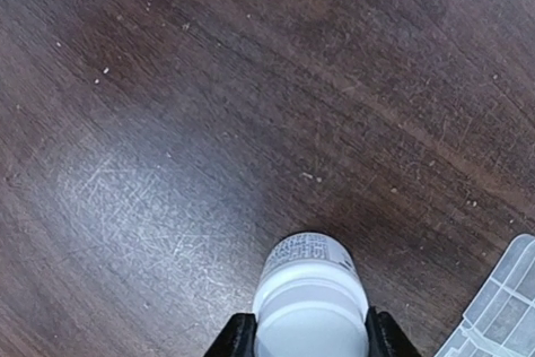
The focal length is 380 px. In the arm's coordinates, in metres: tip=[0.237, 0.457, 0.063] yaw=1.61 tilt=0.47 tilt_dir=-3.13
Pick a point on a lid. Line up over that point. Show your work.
Lid: at (313, 347)
Where the gripper would land: (310, 330)
Error right in the picture ≈ 0.001 m
Error up in the picture ≈ 0.001 m
Picture right, in the arm's axes = (cos(yaw), sin(yaw)) = (cos(1.61), sin(1.61)) = (-0.039, 0.999)
Picture up, in the arm's axes = (-sin(yaw), cos(yaw)) = (-0.999, -0.039)
Move = error right × picture right + error up × picture up = 0.001 × (-0.039, 0.999) + 0.001 × (-0.999, -0.039) = (-0.001, 0.001) m
New position = tip + move = (0.237, 0.457) + (-0.001, 0.001) = (0.236, 0.458) m
Distance to move = √((-0.001)² + 0.001²) = 0.001 m
Lined up before moving (within 0.02 m)? 0.001 < 0.02, so yes
